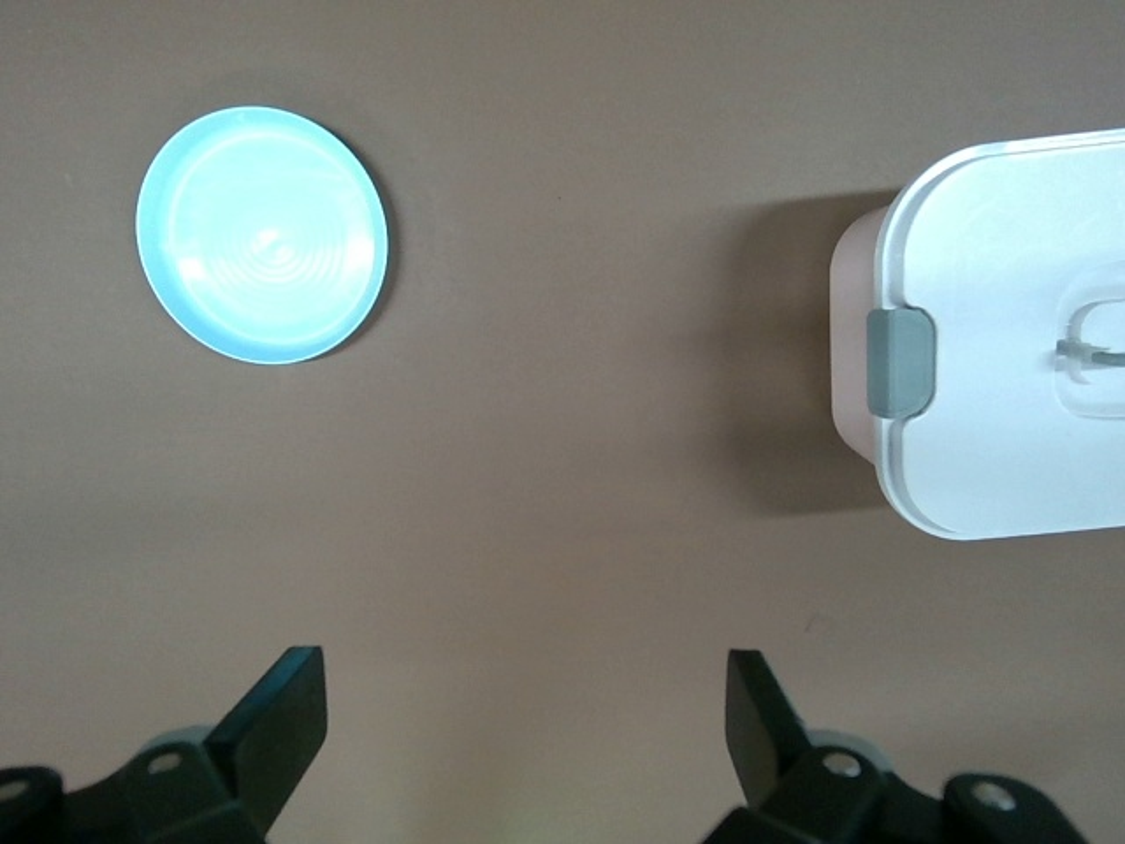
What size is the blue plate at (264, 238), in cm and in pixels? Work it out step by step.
Physical span ≈ 18.5 cm
Edge pixels: (262, 108), (262, 363)
Apparent span = 363 − 108 = 255 px
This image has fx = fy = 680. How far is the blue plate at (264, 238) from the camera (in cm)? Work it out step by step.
Depth = focal length × physical span / apparent span = 680 × 18.5 / 255 = 49.3 cm
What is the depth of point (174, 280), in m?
0.516
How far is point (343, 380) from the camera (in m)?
0.544
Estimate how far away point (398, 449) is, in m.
0.557
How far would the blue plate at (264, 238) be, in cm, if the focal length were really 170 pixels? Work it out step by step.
Depth = focal length × physical span / apparent span = 170 × 18.5 / 255 = 12.3 cm
